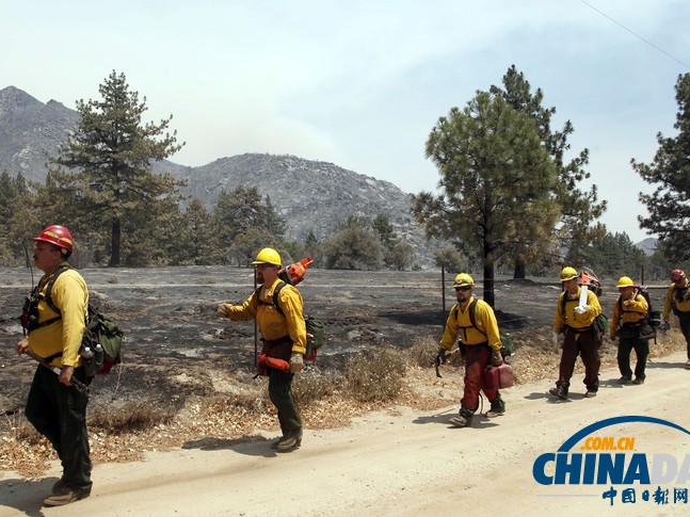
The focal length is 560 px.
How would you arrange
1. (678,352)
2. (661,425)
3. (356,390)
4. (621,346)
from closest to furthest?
(661,425), (356,390), (621,346), (678,352)

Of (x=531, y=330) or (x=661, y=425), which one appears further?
(x=531, y=330)

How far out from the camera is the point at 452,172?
14.7 meters

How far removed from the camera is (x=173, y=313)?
1370 cm

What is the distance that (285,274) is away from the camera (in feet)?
19.4

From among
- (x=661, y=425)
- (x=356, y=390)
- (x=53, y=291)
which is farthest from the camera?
(x=356, y=390)

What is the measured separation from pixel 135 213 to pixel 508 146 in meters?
30.0

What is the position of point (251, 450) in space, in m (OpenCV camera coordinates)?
(-0.97, 1.99, 5.79)

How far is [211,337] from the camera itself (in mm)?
10783

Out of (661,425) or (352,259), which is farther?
(352,259)

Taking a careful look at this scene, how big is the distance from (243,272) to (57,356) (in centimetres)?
2650

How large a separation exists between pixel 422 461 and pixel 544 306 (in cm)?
1595

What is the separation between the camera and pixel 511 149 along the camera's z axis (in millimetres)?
14354

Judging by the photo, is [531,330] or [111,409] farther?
[531,330]

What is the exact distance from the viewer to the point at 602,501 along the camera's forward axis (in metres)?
4.51

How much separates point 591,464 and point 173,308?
11572 mm

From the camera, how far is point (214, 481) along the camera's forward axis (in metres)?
4.89

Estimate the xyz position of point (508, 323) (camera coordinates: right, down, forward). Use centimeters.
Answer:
(434, 173, 1484)

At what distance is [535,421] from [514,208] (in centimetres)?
842

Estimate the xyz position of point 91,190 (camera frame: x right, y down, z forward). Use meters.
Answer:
(-16.45, -4.42, 36.33)

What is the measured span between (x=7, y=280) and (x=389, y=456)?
753 inches

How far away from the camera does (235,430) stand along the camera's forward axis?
661cm

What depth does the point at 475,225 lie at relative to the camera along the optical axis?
49.8ft
